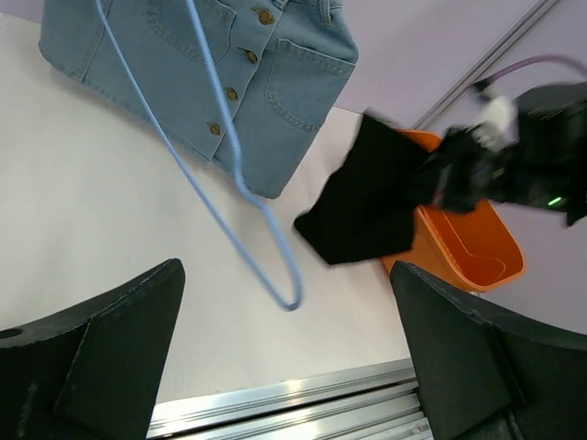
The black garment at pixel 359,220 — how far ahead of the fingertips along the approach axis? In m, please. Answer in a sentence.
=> Along the gripper's pointing direction, the black garment at pixel 359,220 lies ahead of the fingertips by 0.230 meters.
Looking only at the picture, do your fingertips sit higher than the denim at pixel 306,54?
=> No.
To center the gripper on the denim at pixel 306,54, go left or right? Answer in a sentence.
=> Measured against the claw, the denim at pixel 306,54 lies right.
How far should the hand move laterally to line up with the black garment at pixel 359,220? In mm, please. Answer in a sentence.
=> The off-center distance of the black garment at pixel 359,220 from the gripper centerline is 87 millimeters to the right.
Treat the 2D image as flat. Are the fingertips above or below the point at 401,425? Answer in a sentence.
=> The fingertips appear above the point at 401,425 in the 2D image.
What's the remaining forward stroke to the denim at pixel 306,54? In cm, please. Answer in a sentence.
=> To be level with the denim at pixel 306,54, the gripper must still advance 38.9 centimeters.
